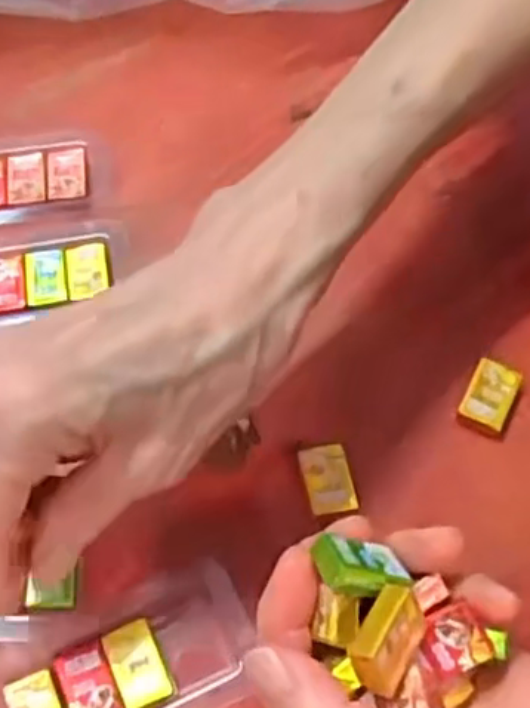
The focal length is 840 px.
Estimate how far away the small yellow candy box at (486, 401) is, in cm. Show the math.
Edge pixels: (506, 364), (478, 428)
Physical size ≈ 2.7 cm
Size in pixels = √((506 − 478)² + (428 − 364)²) = 70 px
Depth = focal length × physical size / size in pixels = 840 × 2.7 / 70 = 32.4 cm
